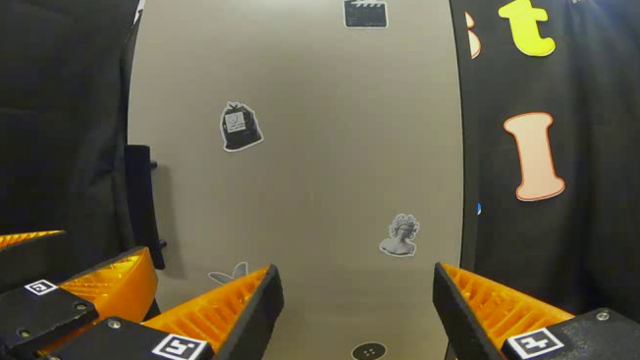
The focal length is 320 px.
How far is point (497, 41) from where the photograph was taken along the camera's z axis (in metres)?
0.788

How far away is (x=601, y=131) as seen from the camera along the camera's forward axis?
65.1 cm

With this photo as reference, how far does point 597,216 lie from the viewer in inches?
25.94

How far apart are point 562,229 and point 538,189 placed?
6.67 inches

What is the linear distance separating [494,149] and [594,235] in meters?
0.465

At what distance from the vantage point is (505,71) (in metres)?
0.779

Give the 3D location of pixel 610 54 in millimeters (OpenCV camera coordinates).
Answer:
(889, -391, 574)

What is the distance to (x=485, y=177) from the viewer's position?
2.552 ft

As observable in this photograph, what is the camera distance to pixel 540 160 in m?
0.742

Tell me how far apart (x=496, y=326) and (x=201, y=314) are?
4.14 inches

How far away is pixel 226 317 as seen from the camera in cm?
10.8

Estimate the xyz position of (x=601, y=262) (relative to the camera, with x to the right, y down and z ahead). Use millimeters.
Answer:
(806, 336, 623)

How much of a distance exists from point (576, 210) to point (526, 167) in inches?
9.46

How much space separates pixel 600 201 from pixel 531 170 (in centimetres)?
26.7

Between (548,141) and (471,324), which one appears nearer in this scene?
(471,324)

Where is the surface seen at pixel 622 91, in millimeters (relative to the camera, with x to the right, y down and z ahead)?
(873, -241, 553)

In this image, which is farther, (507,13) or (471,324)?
(507,13)

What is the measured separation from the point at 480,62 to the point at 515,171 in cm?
39.2

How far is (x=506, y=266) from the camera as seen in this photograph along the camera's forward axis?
757mm

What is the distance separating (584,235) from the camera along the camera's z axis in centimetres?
69.8
